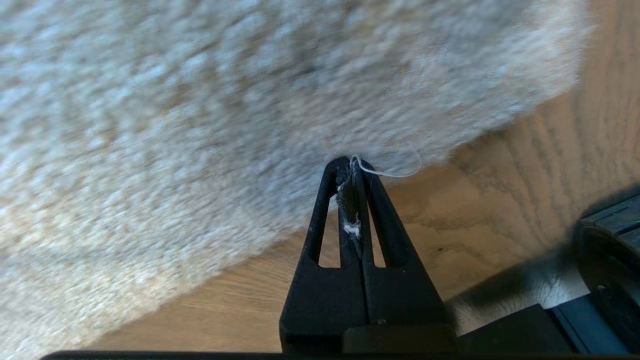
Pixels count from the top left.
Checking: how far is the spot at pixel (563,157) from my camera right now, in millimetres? 177 millimetres.
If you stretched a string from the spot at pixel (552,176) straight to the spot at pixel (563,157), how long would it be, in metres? 0.016 metres.
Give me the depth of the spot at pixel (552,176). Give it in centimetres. 18.9 centimetres.
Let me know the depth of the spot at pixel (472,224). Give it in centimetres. 20.8 centimetres.
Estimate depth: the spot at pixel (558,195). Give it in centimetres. 20.8 centimetres.
